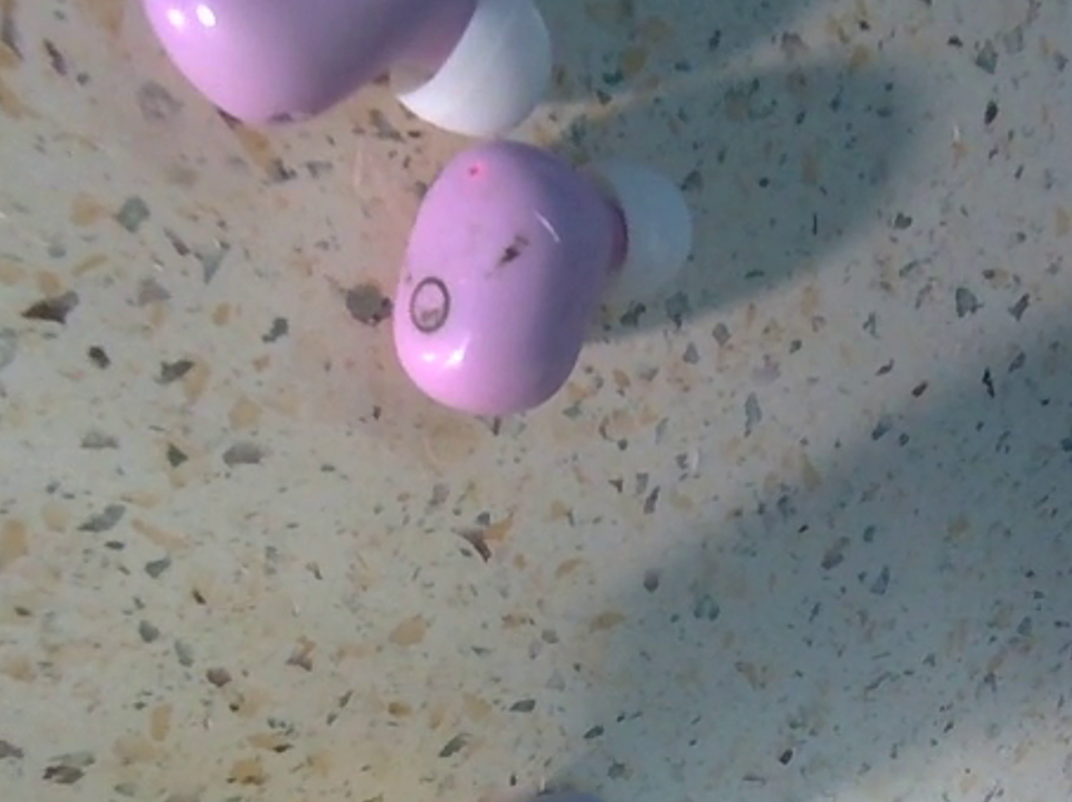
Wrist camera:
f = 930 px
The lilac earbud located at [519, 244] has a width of 0.016m.
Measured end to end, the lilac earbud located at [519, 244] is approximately 0.025m.
